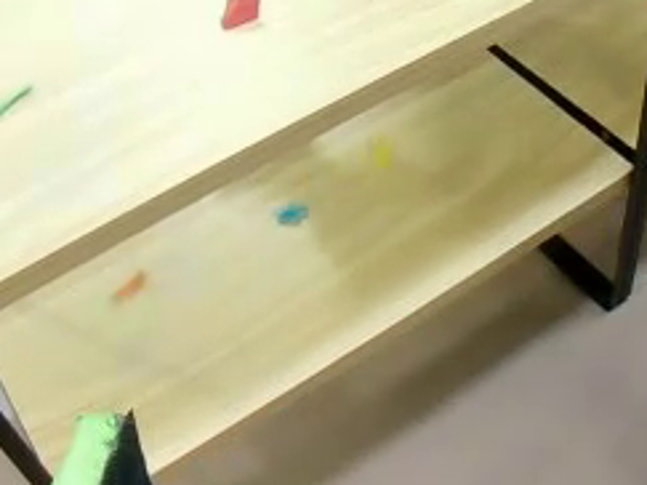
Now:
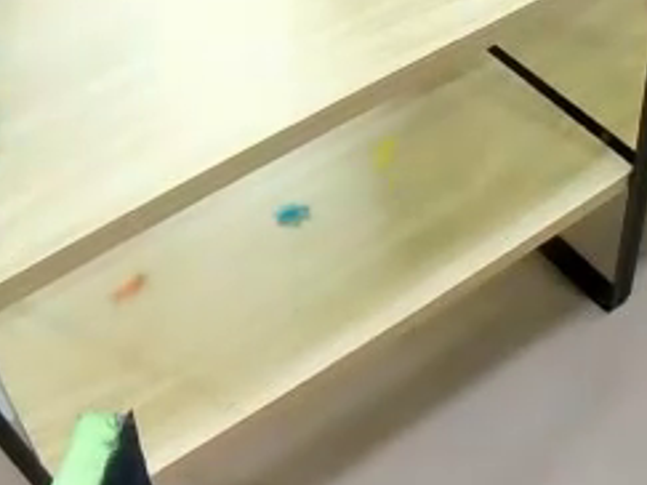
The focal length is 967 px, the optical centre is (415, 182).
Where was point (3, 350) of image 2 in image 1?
[3, 349]
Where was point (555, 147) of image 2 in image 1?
[555, 147]
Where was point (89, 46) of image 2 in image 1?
[89, 44]
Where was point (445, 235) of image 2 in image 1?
[446, 234]
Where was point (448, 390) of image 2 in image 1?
[448, 389]
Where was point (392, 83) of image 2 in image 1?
[393, 82]
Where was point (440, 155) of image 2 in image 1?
[441, 154]
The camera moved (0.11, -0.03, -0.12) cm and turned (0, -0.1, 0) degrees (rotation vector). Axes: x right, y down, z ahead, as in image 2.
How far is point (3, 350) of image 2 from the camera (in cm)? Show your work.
Same point in image 1: (3, 349)
Lens distortion: too large to triangulate
Depth by eye: about 53.8 cm
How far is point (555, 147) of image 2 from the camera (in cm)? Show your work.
Same point in image 1: (555, 147)
Lens distortion: small
With the camera's turn undone = (555, 147) rotated by (0, 0.1, 0) degrees = (557, 147)
Disparity in x = 557 - 555 = 2 px, too small to triangulate
Depth by eye: about 62.7 cm
